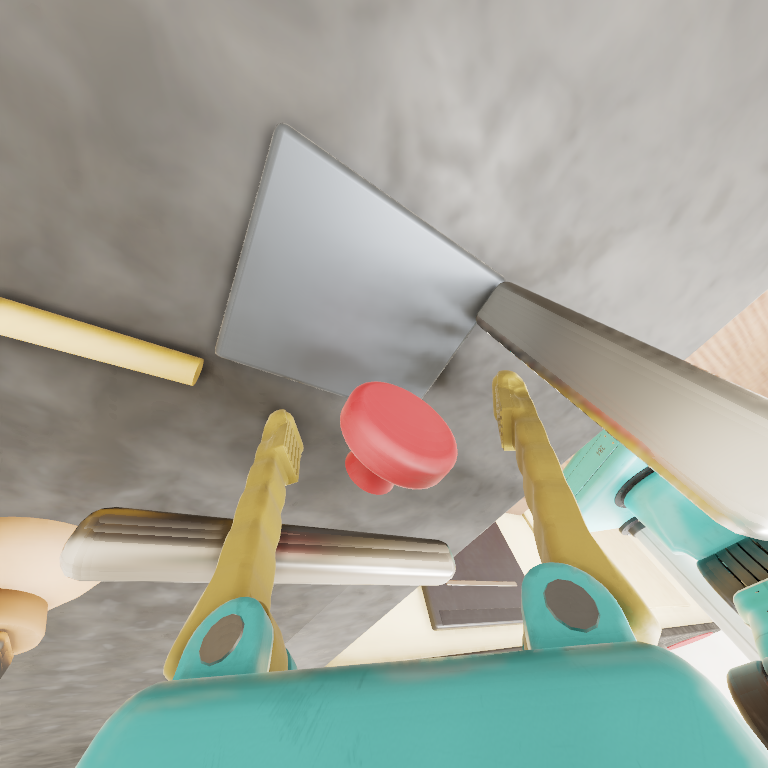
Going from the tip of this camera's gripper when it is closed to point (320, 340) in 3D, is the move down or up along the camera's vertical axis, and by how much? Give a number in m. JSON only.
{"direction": "up", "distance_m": 0.043}

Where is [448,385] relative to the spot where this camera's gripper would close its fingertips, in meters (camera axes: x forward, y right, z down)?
(0.028, 0.043, -0.017)

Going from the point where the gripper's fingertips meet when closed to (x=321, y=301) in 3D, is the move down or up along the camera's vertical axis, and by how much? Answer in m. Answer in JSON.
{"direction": "up", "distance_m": 0.061}

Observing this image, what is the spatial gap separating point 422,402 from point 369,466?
4.0cm

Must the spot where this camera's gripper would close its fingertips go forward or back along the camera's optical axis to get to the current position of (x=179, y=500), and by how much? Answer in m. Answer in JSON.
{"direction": "forward", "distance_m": 0.043}

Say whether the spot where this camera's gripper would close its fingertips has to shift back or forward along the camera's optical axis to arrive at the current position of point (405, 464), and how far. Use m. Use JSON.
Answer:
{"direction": "back", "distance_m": 0.097}

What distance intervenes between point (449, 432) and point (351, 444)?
3.9cm

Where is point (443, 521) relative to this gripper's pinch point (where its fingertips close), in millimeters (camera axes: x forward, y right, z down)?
(142, 64, 142)

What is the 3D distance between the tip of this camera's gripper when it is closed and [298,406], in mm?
66

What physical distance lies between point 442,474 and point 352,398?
0.124 feet

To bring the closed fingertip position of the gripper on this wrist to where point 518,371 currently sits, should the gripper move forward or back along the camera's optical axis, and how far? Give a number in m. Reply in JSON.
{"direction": "forward", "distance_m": 0.033}

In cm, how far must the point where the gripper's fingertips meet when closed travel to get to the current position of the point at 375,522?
17.5

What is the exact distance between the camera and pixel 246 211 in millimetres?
124

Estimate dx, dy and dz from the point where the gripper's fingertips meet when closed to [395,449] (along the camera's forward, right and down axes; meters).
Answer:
(-0.097, -0.002, 0.001)

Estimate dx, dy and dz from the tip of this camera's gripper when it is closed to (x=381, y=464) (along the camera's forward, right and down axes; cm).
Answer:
(-9.6, -0.6, 0.5)

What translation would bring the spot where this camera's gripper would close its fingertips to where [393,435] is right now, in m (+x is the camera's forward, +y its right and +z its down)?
(-0.094, -0.002, -0.003)

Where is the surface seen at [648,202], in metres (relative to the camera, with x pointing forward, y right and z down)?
(0.155, 0.150, -0.103)

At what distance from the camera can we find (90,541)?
0.094 meters

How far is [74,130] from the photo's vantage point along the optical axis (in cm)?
10.1

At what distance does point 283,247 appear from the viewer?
124 mm
